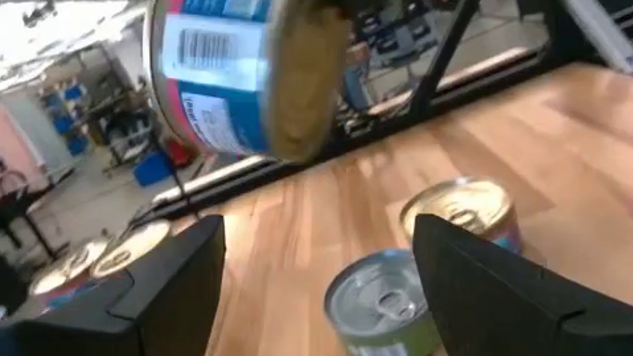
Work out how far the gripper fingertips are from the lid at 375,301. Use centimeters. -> 20.8 cm
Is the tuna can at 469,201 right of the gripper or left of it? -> right
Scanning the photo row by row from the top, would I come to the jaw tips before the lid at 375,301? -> yes
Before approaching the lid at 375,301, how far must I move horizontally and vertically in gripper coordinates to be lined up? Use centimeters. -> right by 5.2 cm, down by 13.6 cm
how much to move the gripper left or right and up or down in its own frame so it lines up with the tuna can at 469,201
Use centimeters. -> right by 13.3 cm, down by 8.8 cm
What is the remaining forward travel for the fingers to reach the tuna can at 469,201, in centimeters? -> 20.7 cm
